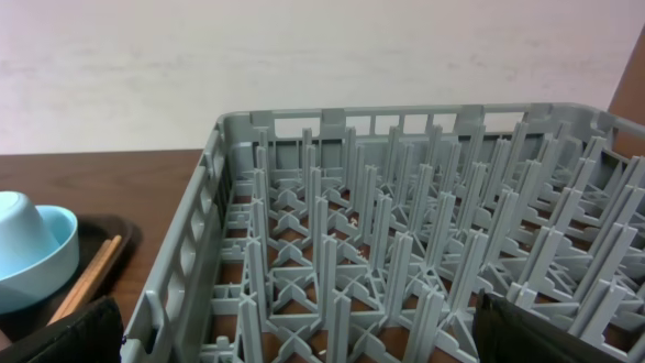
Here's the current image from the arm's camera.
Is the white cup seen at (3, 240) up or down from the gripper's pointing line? To aim directly at the white cup seen at (3, 240), the end effector must shift, in its own frame, down.
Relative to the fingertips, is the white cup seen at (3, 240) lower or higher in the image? The white cup seen at (3, 240) is higher in the image.
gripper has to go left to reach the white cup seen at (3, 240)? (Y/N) Y.
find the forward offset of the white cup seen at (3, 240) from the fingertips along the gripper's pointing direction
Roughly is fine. Along where the gripper points, the separation between its tips and the white cup seen at (3, 240) is 17 cm.
